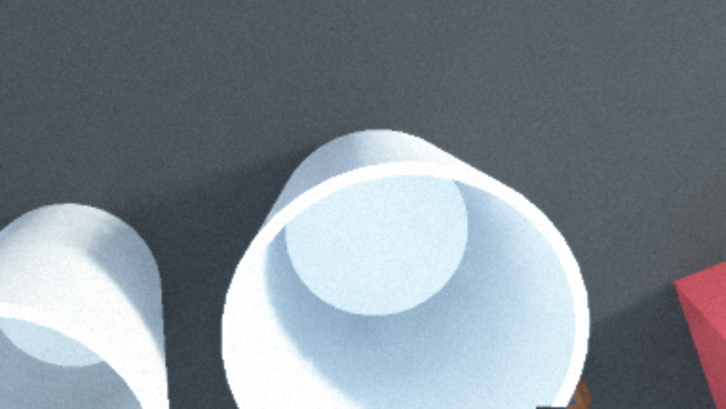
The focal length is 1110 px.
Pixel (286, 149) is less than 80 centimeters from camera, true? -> Yes
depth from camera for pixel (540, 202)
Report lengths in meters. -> 0.339
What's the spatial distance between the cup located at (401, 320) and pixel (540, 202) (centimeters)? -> 5.5
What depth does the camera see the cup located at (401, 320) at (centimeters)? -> 33.9
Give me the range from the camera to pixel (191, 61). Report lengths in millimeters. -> 317
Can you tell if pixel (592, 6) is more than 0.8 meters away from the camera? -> No
